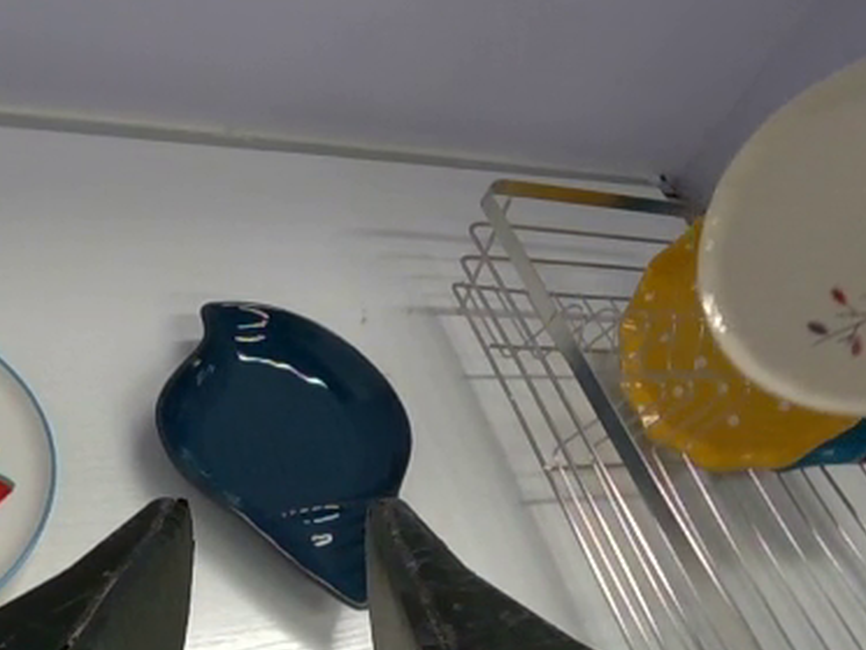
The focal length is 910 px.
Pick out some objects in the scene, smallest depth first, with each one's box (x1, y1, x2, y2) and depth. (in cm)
- blue plate: [156, 302, 411, 608]; 54.6 cm
- yellow plate: [620, 223, 857, 471]; 65.9 cm

